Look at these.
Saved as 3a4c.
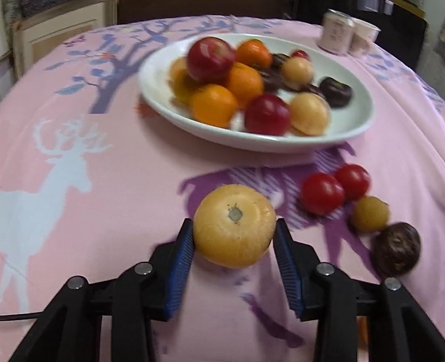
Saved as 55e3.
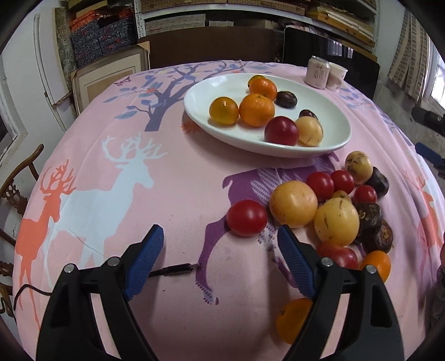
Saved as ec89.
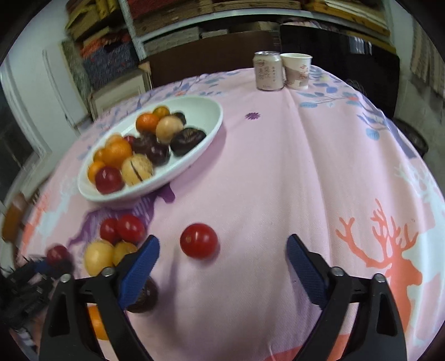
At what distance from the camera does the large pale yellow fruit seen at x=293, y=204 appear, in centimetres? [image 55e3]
12.6
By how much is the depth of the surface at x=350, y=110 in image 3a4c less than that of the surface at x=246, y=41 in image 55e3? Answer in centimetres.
58.8
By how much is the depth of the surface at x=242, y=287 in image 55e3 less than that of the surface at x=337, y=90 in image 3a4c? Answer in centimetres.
10.2
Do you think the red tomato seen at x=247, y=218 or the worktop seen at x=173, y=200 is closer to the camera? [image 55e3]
red tomato
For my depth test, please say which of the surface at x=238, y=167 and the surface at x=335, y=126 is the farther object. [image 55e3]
surface at x=335, y=126
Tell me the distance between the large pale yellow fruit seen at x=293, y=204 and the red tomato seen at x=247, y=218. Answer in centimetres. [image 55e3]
3.9
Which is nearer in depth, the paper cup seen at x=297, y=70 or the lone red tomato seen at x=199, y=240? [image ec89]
lone red tomato
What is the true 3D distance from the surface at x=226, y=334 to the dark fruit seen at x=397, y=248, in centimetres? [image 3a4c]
12.0
